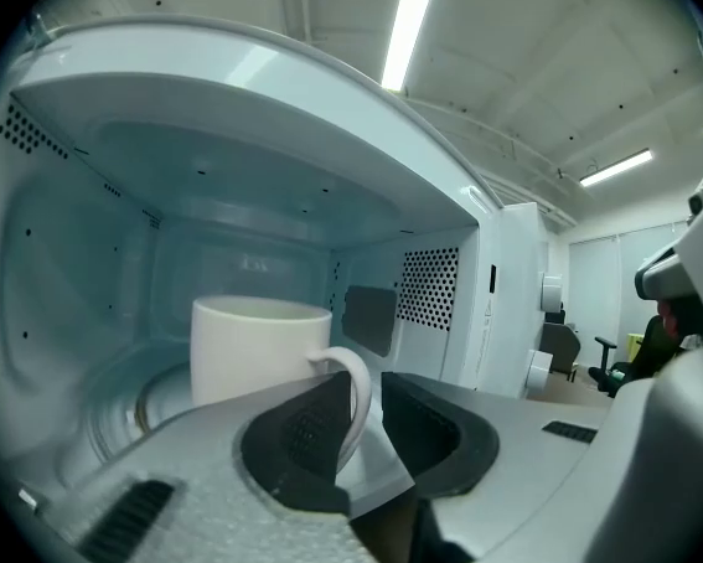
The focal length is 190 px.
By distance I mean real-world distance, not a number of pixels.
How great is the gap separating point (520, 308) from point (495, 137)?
3.608 metres

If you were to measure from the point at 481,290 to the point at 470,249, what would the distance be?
31mm

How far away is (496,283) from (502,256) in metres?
0.025

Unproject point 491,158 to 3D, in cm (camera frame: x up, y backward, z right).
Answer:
(196.0, -215.3, 215.8)

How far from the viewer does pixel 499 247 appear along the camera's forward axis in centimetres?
13.1

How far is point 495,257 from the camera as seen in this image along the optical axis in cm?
12.7

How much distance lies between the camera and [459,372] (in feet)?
0.388

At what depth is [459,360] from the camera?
120mm

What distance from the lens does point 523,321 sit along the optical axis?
0.386 ft

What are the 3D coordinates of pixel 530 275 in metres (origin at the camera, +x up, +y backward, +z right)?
(0.005, -0.118, 0.149)

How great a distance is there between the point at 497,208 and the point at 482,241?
0.168 feet

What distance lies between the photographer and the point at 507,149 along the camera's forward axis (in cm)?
199.3

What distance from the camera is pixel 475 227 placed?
0.380ft

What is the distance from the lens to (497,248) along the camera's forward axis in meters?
0.130

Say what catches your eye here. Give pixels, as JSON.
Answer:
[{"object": "white cup", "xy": [262, 344]}]
